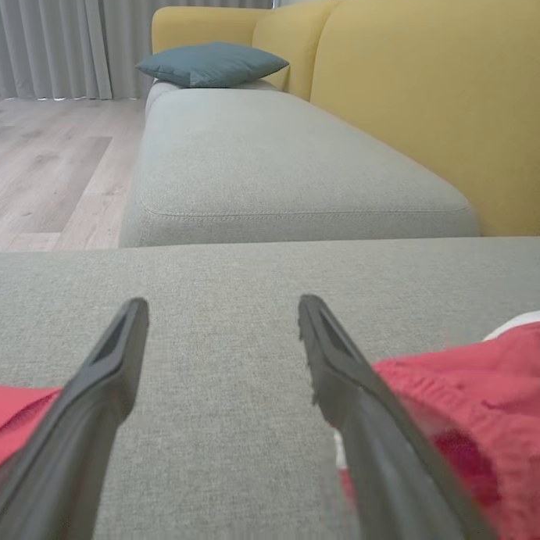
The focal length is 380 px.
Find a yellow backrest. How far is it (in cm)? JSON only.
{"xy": [535, 81], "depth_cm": 53.2}
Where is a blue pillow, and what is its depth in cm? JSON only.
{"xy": [219, 64], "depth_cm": 147.7}
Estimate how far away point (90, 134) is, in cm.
224.2
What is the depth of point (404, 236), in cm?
56.2
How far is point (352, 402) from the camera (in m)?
0.077
